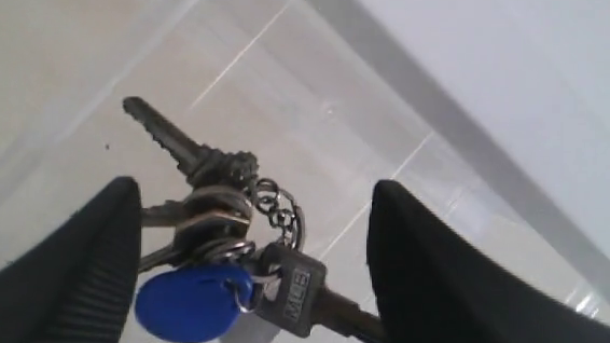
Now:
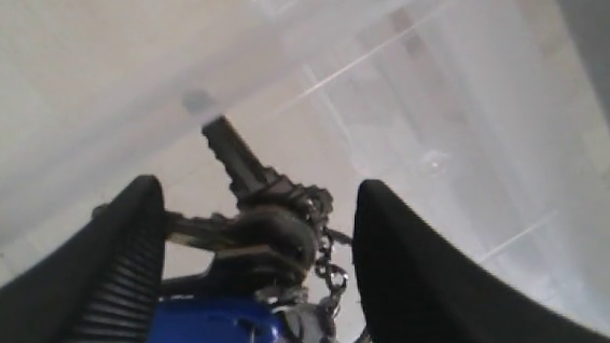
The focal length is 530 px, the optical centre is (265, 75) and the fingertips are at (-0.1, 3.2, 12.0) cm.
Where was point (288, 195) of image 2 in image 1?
[222, 163]
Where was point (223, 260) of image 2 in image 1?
[184, 230]
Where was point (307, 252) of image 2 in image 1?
[248, 208]
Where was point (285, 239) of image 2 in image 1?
[229, 201]
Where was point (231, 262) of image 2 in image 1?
[190, 230]
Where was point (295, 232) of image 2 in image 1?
[236, 193]
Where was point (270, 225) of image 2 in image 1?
[215, 192]
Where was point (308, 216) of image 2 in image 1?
[242, 176]
